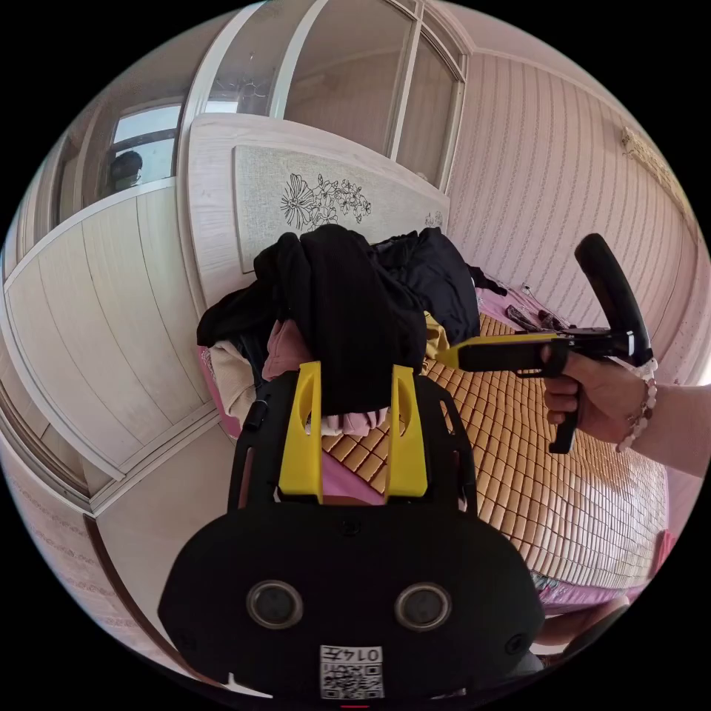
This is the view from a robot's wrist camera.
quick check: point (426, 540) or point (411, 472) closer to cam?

point (426, 540)

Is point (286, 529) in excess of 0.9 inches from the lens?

yes

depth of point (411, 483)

2.5 inches

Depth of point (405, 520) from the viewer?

1.8 inches

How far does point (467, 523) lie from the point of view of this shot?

1.7 inches

